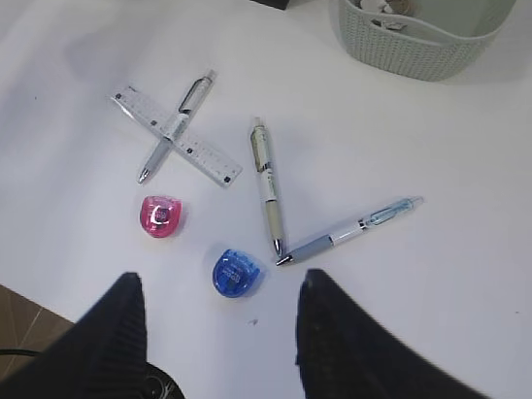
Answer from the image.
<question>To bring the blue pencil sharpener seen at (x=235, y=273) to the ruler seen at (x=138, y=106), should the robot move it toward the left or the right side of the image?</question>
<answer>left</answer>
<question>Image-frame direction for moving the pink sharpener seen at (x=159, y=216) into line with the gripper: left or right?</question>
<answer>right</answer>
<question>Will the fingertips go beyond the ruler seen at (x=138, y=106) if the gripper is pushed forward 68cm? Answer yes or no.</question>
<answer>yes</answer>
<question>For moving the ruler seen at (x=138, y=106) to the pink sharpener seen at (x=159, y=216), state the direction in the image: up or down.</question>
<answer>down</answer>
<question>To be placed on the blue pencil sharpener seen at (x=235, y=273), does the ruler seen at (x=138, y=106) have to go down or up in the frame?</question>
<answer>down</answer>
